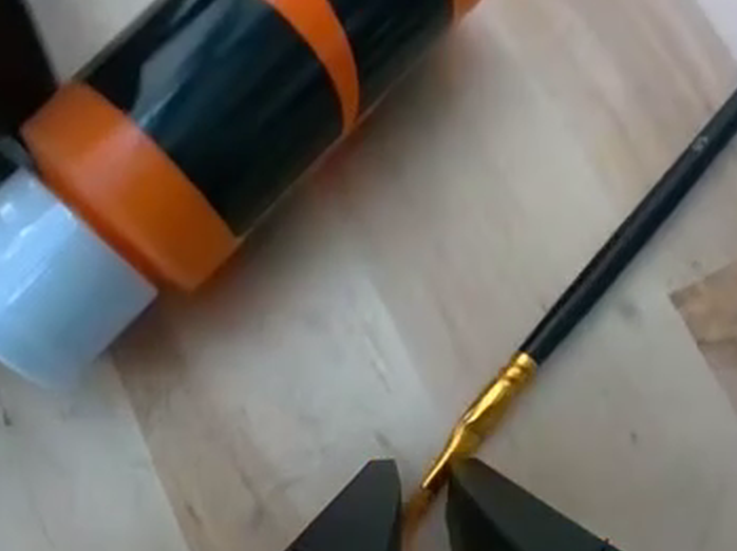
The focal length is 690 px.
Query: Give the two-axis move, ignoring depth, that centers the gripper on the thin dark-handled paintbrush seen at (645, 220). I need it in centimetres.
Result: Right 3.7 centimetres, then up 3.9 centimetres.
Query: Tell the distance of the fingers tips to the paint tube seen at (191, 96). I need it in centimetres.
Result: 6.7 centimetres.
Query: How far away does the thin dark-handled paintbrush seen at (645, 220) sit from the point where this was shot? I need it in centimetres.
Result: 11.4 centimetres.
